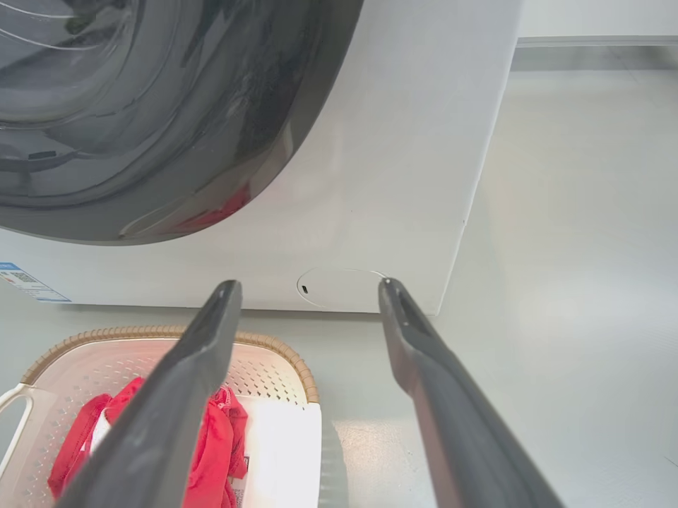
From this vantage point, how far off is pixel x=489, y=343?
A: 11.0 centimetres
B: 5.2 centimetres
C: 49.1 centimetres
D: 23.2 centimetres
C
From the camera, how far is pixel x=582, y=467?
A: 74.1 centimetres
B: 143.2 centimetres
C: 38.4 centimetres
C
What's the depth of pixel x=510, y=235 in this frame?
A: 60.6 centimetres
B: 131.7 centimetres
C: 27.8 centimetres
D: 286.5 centimetres
A
What distance is pixel x=601, y=140 from the camera at?
A: 37.6 centimetres
B: 72.3 centimetres
B
How far off is pixel x=603, y=341 from whoever took this picture?
A: 27.7 centimetres
B: 47.3 centimetres
B
Which is further off, pixel x=484, y=116 or pixel x=498, y=221?
A: pixel x=484, y=116
B: pixel x=498, y=221
B
